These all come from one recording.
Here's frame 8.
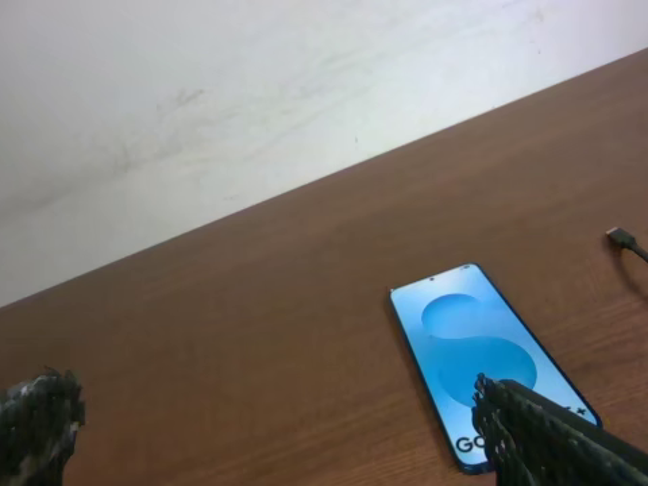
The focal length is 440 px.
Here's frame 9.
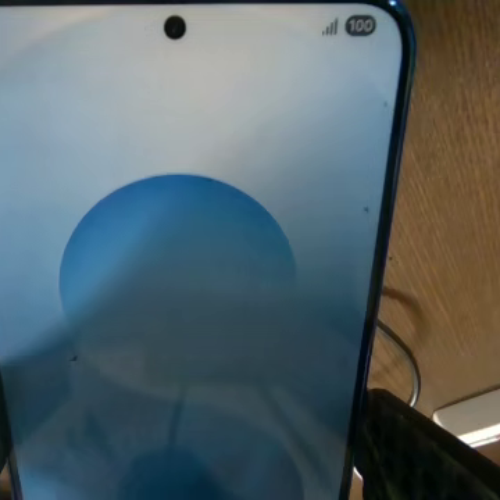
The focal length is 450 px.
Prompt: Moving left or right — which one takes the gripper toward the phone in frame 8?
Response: right

